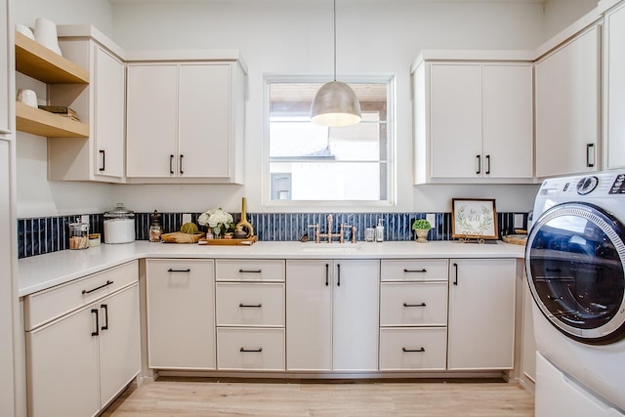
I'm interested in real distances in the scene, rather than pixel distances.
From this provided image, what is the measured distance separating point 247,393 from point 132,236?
1.49 m

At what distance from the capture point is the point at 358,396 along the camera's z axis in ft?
6.43

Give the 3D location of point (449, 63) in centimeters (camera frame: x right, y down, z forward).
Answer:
(102, -107, 232)

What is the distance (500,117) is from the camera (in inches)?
92.0

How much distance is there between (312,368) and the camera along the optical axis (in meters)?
2.05

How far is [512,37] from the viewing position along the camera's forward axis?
2650 millimetres

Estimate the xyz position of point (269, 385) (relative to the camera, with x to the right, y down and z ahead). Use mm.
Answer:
(-288, 1172, 2078)

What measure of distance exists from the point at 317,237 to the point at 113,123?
1716 mm

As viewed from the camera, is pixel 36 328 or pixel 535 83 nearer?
pixel 36 328

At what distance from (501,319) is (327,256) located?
1.21 meters

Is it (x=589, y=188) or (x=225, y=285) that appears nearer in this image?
(x=589, y=188)

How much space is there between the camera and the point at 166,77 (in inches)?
92.4

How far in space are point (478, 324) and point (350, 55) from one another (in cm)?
228

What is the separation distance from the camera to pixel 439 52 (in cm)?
232

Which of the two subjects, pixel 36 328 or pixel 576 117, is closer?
pixel 36 328

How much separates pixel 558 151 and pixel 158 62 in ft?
9.62

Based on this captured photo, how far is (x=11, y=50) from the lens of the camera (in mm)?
1202

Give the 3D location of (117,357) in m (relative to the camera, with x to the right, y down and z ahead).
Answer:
(-1.13, 0.87, 1.82)

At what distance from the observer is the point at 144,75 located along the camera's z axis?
235 centimetres

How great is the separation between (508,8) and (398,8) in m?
0.92

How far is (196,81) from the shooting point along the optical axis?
234 centimetres
